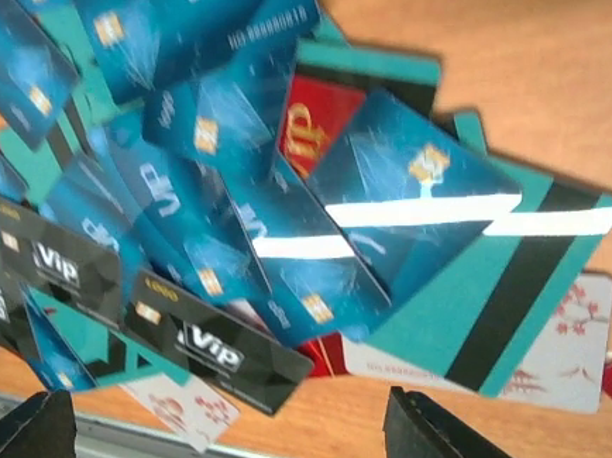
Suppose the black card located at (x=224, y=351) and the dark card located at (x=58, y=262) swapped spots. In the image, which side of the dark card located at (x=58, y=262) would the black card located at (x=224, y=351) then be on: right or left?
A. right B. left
B
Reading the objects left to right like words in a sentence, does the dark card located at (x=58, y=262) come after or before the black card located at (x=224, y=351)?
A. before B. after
A
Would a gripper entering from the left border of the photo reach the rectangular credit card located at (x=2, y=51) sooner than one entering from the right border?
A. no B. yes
B
